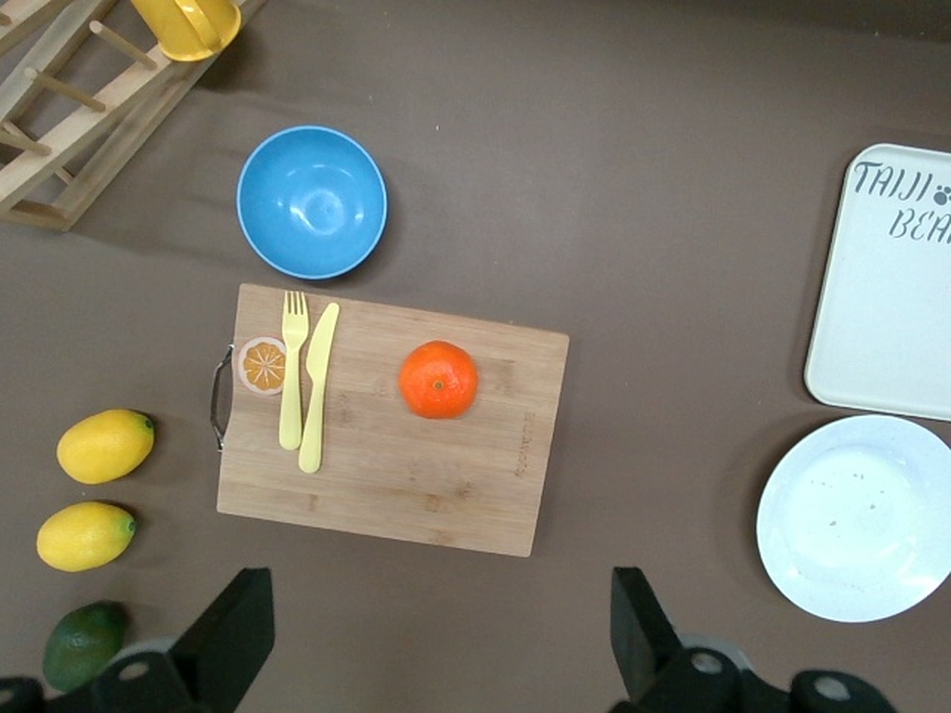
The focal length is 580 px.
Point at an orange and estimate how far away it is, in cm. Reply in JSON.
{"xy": [437, 375], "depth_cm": 52.0}
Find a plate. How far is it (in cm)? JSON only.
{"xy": [853, 523], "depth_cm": 61.7}
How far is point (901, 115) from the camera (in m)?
0.571
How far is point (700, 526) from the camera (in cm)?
61.7
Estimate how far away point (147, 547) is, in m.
0.605
